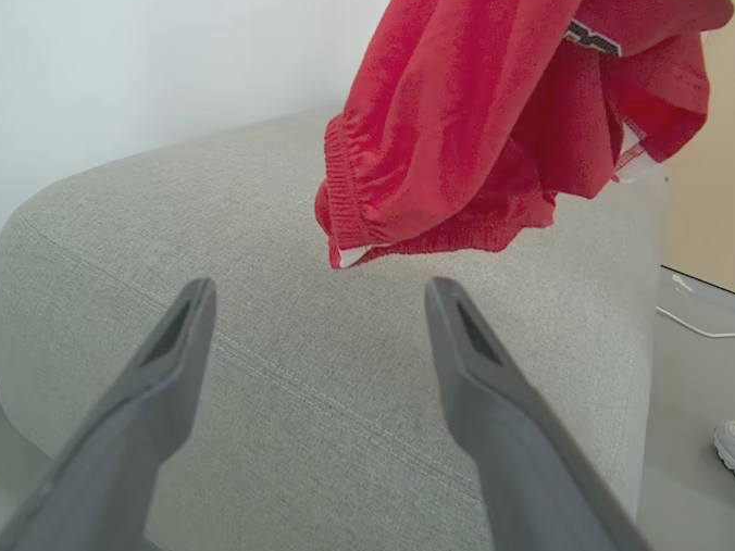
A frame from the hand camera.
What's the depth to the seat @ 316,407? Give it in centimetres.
The depth is 33.5cm.
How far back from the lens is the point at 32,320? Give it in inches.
The depth is 15.9in.
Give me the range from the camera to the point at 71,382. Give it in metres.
0.399m or so.
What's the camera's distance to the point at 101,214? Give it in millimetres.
Estimated at 416mm.
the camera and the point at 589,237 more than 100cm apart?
No.
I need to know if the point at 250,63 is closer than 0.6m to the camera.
No.
